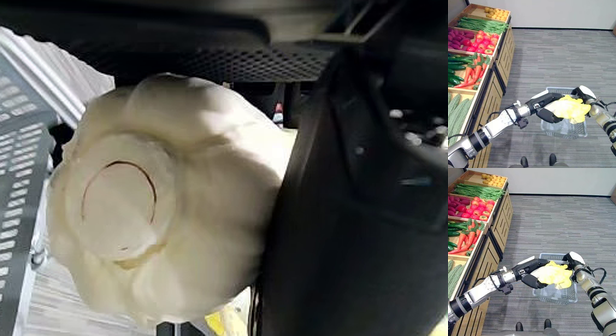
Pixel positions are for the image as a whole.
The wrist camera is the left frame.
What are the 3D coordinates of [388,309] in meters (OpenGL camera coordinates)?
(0.032, -0.027, -0.069)

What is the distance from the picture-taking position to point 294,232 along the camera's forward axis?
0.071 metres

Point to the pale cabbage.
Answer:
(153,215)

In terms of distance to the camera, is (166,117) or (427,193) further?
(166,117)

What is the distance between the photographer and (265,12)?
0.059 m

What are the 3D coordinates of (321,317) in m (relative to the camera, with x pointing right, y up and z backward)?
(0.020, -0.031, -0.074)

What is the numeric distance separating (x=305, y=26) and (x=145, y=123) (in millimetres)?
42

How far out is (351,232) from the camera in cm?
6.3

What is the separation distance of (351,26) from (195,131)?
0.039m

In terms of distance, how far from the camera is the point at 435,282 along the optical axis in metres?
0.064

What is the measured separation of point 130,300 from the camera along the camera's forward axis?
0.091m

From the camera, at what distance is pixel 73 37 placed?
75mm

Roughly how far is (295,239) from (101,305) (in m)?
0.058

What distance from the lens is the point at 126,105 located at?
0.301 ft

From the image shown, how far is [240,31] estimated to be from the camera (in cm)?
6.5
